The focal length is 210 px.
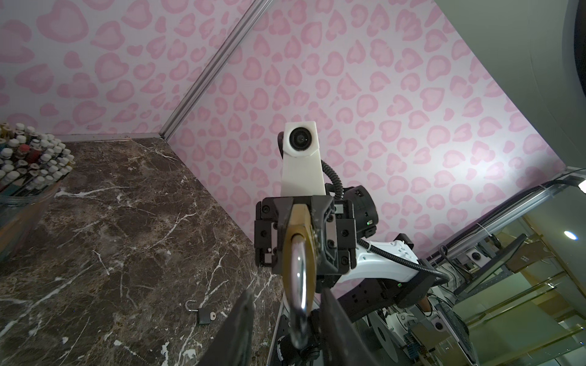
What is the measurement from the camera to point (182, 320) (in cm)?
43.7

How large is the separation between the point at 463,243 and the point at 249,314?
0.901m

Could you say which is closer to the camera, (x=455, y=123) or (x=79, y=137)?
(x=79, y=137)

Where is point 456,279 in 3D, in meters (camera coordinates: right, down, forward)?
(0.483, 0.254, 0.575)

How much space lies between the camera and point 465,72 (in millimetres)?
640

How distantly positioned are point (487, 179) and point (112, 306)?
41.68 inches

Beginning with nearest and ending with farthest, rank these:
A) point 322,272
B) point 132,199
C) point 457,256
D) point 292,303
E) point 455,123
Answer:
point 292,303 < point 322,272 < point 132,199 < point 455,123 < point 457,256

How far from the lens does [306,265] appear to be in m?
0.102

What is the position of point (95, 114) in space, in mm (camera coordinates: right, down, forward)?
(-497, -169, 538)

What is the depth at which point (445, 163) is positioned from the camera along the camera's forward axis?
701 mm

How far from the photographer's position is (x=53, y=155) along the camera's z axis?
26.5 cm

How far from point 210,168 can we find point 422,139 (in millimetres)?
798

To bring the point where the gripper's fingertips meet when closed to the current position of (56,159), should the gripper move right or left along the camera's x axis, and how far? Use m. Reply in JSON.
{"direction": "left", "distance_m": 0.300}

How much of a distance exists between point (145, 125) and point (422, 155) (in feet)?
3.176

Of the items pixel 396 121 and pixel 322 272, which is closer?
pixel 322 272

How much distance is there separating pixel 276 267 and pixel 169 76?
67.2 centimetres

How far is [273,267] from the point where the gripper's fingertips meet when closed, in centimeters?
11.0

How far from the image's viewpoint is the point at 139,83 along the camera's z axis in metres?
0.566

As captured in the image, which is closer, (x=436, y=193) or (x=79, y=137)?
(x=79, y=137)

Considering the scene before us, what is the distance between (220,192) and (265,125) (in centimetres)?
32.8

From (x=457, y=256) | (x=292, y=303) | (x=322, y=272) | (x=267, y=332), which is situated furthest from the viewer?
(x=457, y=256)

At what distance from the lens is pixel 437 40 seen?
0.632 metres

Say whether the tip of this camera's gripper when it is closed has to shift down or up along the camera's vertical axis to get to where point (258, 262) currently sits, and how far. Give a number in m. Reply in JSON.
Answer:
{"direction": "down", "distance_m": 0.027}

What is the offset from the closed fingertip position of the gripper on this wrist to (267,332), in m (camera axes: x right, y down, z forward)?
(-0.050, 0.348, 0.491)

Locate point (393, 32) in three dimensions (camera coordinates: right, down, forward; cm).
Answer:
(34.1, -44.3, 64.4)

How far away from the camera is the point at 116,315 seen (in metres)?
0.362

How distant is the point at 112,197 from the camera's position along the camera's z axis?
0.487 m
